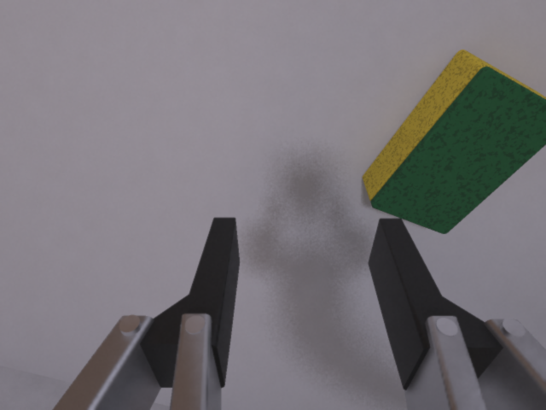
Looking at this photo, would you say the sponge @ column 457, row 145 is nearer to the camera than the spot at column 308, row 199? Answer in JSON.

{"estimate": true}

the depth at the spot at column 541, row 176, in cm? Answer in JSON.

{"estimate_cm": 27.5}

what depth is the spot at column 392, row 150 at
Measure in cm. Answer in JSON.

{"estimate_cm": 24.4}

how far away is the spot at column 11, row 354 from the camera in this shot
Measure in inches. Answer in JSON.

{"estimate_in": 18.7}

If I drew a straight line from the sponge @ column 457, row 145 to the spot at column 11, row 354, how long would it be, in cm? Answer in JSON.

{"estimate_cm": 60.1}

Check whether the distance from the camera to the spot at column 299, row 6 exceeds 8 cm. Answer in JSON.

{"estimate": true}

